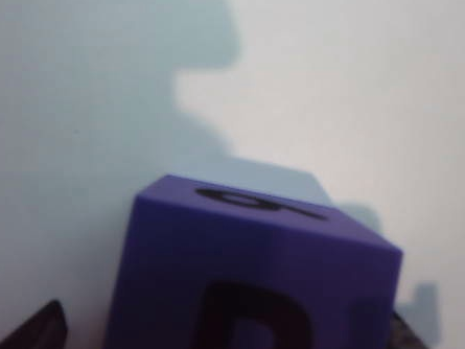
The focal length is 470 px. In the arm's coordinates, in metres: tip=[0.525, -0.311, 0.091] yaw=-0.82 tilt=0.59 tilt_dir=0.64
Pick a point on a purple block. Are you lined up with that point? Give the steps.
Purple block: pixel (248, 285)
Where the gripper would land: (218, 320)
Offset right in the picture ≈ 0.005 m
Offset up in the picture ≈ 0.011 m
Picture right, in the arm's axes = (cos(yaw), sin(yaw)) = (cos(-0.82), sin(-0.82)) = (0.682, -0.731)
Picture up, in the arm's axes = (-sin(yaw), cos(yaw)) = (0.731, 0.682)
Move = offset right × picture right + offset up × picture up = 0.005 × (0.682, -0.731) + 0.011 × (0.731, 0.682) = (0.011, 0.004) m
Goal = tip + move = (0.525, -0.311) + (0.011, 0.004) = (0.536, -0.307) m
Distance to move = √(0.011² + 0.004²) = 0.012 m
Lined up (within 0.02 m)? 0.012 < 0.02, so yes
